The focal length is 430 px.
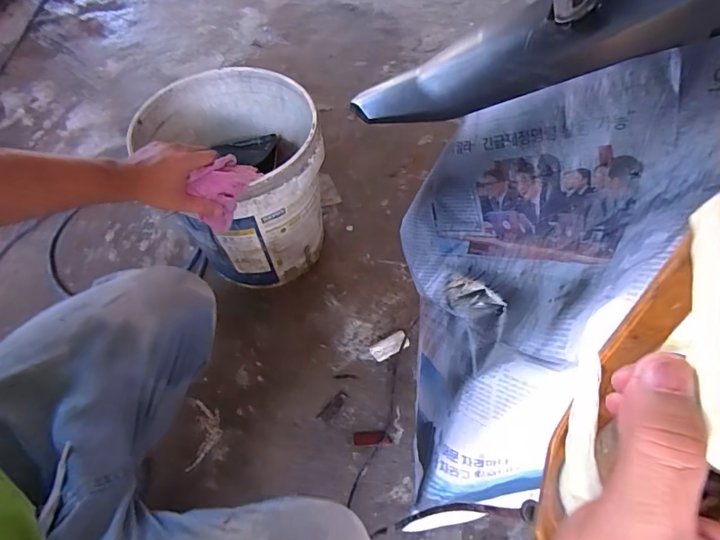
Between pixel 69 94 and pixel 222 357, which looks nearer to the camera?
pixel 222 357

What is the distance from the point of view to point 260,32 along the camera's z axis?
1.564m

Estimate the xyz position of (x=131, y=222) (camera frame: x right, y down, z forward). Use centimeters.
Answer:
(-55.7, -11.6, 106.3)

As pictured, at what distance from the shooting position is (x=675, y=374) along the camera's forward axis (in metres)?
0.133

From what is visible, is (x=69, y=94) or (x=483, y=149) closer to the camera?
(x=483, y=149)

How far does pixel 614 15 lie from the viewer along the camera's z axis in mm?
302

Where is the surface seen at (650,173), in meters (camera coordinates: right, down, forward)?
(0.246, -0.081, 0.360)

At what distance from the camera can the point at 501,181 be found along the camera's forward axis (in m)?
0.464

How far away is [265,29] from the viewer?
5.191ft

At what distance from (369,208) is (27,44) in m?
1.451

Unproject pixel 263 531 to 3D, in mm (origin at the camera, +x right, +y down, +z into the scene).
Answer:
(-80, 216, 355)

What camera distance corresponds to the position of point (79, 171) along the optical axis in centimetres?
51.4

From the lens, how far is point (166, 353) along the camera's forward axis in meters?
0.541

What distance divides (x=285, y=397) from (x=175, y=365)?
0.991ft

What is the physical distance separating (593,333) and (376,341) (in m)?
0.558

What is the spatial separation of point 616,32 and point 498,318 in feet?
0.868

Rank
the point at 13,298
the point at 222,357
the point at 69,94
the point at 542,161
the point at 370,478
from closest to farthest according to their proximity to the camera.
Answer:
the point at 542,161 → the point at 370,478 → the point at 222,357 → the point at 13,298 → the point at 69,94

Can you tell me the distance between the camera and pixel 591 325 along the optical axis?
0.335 meters

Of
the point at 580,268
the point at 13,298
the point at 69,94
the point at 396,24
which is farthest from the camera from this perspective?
the point at 396,24

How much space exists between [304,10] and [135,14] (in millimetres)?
629

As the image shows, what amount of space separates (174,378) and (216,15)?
1538 mm

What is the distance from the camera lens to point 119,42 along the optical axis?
1.546m

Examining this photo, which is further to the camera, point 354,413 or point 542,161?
point 354,413
